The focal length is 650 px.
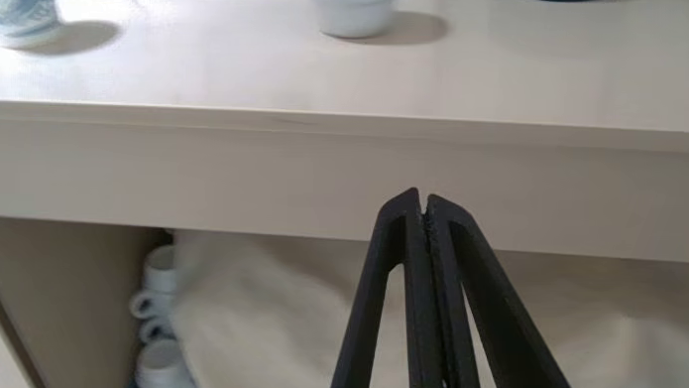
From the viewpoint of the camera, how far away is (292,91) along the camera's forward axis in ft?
1.448

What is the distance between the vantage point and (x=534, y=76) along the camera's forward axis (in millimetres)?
448

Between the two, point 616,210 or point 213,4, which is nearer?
point 616,210

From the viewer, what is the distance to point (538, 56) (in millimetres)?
476

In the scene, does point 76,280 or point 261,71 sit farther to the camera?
point 76,280

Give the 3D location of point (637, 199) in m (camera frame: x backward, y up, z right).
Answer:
(-0.413, -0.004, 0.189)

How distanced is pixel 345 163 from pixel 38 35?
0.909ft

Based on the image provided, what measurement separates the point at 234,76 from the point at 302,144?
78 millimetres

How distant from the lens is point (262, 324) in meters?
0.723

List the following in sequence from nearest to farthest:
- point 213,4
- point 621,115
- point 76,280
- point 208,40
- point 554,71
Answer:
point 621,115
point 554,71
point 208,40
point 213,4
point 76,280

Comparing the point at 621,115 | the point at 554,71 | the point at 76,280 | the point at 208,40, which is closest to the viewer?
the point at 621,115

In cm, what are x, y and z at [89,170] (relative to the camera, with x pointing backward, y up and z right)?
(-47.7, 1.7, -18.2)

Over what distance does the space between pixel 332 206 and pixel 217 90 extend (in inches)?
4.33

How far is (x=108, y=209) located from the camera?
0.499 metres

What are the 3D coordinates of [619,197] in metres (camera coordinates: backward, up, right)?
(-0.414, -0.002, 0.177)

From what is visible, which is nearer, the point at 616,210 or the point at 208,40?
the point at 616,210

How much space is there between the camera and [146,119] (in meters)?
0.440

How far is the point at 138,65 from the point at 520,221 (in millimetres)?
297

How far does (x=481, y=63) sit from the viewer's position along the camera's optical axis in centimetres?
47.0

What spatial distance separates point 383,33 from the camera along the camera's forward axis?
0.523m

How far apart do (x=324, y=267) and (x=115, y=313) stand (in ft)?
0.839

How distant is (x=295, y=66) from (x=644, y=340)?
1.409 feet

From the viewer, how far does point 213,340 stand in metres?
0.732
